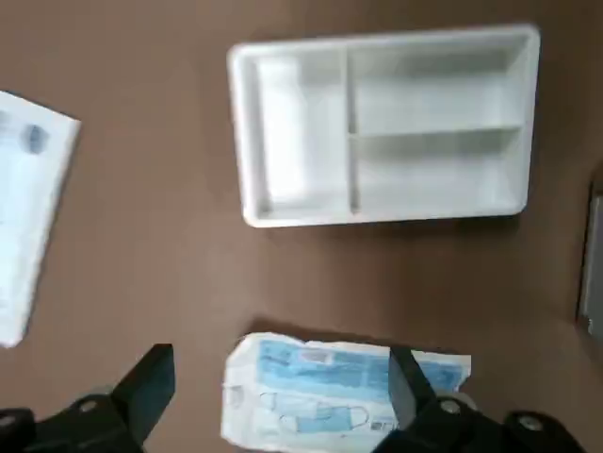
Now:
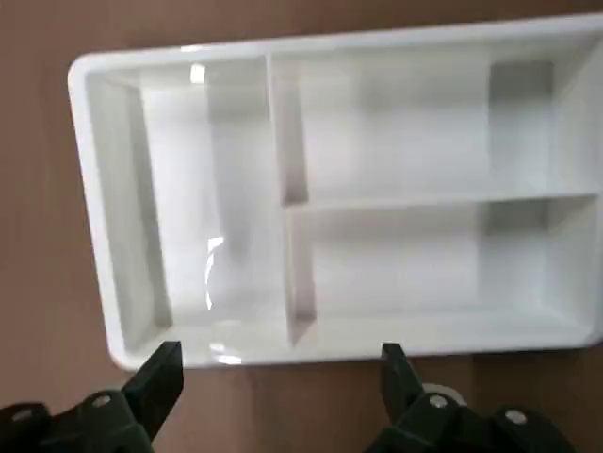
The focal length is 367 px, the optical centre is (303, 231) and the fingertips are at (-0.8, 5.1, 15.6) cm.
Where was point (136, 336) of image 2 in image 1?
[258, 212]
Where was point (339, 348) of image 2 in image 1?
[379, 215]
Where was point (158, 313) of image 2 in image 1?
[265, 204]
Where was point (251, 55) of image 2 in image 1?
[335, 48]
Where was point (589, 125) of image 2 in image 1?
[522, 88]
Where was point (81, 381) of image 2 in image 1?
[223, 240]
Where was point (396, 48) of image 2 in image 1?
[418, 44]
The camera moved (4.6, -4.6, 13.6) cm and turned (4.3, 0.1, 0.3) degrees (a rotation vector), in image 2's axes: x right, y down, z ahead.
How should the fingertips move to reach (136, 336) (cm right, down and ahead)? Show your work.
Match in image 1: (258, 212)
Lens distortion: small
Corrected for the turn = (258, 212) rotated by (-4.3, -0.1, -0.3) degrees = (257, 240)
Shift in x = 257 − 136 = 121 px
Pixels from centre = 257 − 303 = -46 px
Depth = (focal length × move right − pixels from centre × move ahead) ÷ shift = (367 × 4.6 − (-46) × 13.6) ÷ 121 = (1688.2 − (-625.6)) ÷ 121 = 2313.8 ÷ 121 = 19.1 cm
Right of the camera = (x − centre x) × depth ÷ focal length = (136 − 303) × 19.1 ÷ 367 = -8.7 cm
Down from the camera = (y − centre y) × depth ÷ focal length = (336 − 231) × 19.1 ÷ 367 = 5.5 cm
From the fingertips = (right, down, depth) − fingertips = (-8.7, 5.5, 19.1) − (-0.8, 5.1, 15.6) = (-7.9, 0.4, 3.5) cm
Between the fingers? no
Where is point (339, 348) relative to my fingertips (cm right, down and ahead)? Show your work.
Match in image 1: (379, 215)
Lens distortion: small
Corrected for the turn = (379, 215) rotated by (-4.3, -0.1, -0.3) degrees = (378, 242)
Shift in y = 242 − 348 = -106 px
Pixels from centre = 242 − 231 = 11 px
Depth = (focal length × move down − pixels from centre × move ahead) ÷ shift = (367 × (-4.6) − 11 × 13.6) ÷ (-106) = (-1688.2 − 149.6) ÷ (-106) = -1837.8 ÷ (-106) = 17.3 cm
Right of the camera = (x − centre x) × depth ÷ focal length = (339 − 303) × 17.3 ÷ 367 = 1.7 cm
Down from the camera = (y − centre y) × depth ÷ focal length = (348 − 231) × 17.3 ÷ 367 = 5.5 cm
From the fingertips = (right, down, depth) − fingertips = (1.7, 5.5, 17.3) − (-0.8, 5.1, 15.6) = (2.5, 0.4, 1.7) cm
Between the fingers? no
